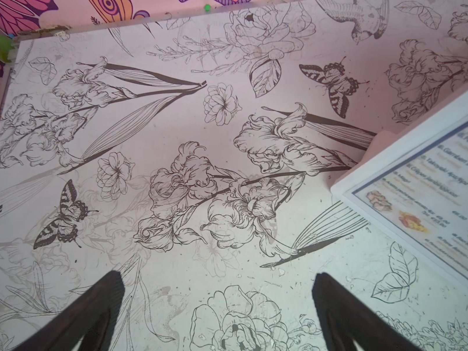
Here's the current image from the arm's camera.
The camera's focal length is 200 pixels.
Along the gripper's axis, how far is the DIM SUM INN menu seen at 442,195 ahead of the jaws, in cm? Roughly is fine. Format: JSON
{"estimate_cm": 8}

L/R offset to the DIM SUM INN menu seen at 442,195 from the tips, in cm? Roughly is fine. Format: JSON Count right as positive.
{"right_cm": 19}

